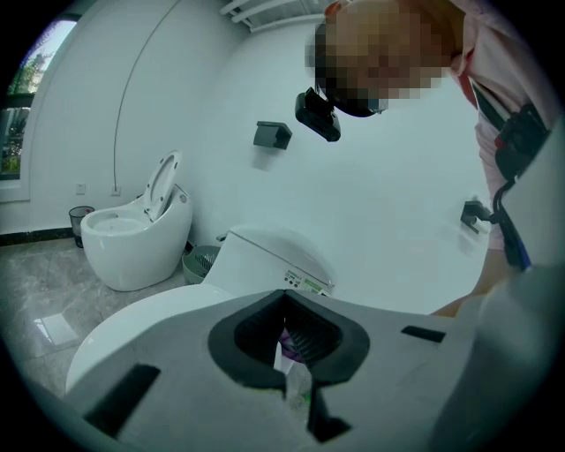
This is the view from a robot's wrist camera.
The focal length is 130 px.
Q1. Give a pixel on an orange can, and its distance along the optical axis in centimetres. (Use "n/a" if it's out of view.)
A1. n/a

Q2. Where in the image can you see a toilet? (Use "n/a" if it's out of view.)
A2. (257, 264)

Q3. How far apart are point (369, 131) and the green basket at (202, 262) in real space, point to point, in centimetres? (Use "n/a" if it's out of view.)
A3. Approx. 121 cm.

